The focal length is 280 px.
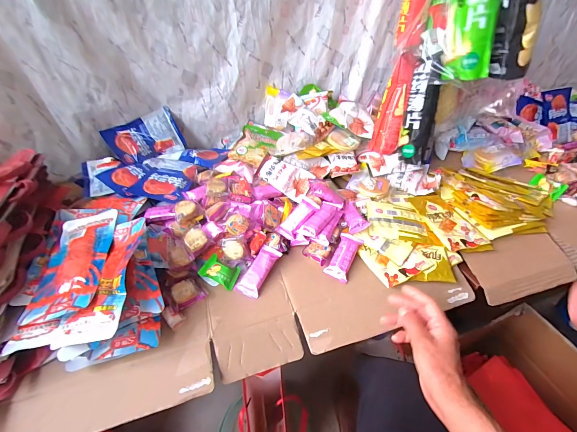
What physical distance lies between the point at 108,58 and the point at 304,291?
0.639 meters

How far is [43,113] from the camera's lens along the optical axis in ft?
2.173

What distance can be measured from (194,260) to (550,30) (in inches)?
48.78

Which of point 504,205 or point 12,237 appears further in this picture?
point 504,205

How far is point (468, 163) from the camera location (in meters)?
0.739

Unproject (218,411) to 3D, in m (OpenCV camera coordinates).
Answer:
(-0.190, 0.532, 0.754)

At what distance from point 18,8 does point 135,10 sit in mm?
195

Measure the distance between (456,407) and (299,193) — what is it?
450 millimetres

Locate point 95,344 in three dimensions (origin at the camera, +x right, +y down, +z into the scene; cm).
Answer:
(-26.3, 17.6, 37.7)

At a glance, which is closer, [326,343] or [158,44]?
[326,343]

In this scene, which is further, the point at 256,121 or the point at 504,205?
the point at 256,121

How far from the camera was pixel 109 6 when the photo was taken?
0.534 meters

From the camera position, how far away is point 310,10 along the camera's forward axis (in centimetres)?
67.1

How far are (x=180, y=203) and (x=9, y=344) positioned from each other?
0.320m

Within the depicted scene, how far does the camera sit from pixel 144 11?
1.852ft

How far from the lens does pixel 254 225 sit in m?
0.555

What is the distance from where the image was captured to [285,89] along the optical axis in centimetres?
77.1

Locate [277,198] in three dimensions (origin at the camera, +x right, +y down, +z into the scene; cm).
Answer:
(-2.5, -3.9, 62.7)

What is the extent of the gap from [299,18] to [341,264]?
0.598 m

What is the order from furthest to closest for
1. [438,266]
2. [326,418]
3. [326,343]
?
[326,418]
[438,266]
[326,343]

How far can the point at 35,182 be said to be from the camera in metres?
0.528

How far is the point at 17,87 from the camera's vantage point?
605mm

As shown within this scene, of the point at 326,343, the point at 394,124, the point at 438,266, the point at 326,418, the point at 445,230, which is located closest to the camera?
the point at 326,343
